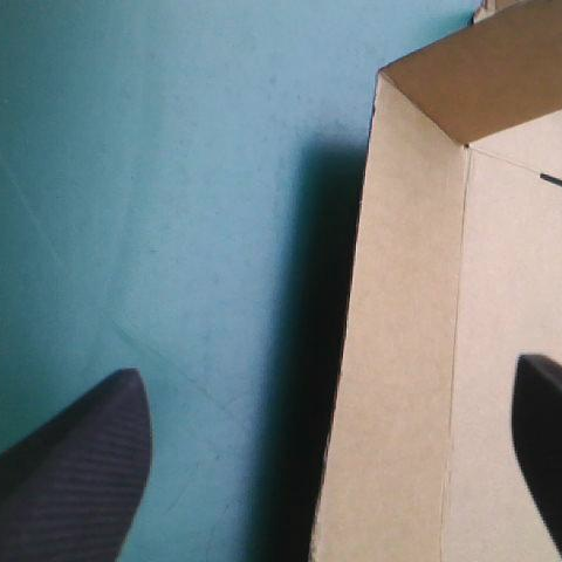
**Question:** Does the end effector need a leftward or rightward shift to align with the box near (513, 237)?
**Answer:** right

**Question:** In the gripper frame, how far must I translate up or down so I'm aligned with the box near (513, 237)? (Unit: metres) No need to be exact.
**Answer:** down: 0.05

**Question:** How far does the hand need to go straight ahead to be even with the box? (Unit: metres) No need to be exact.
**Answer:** 0.25

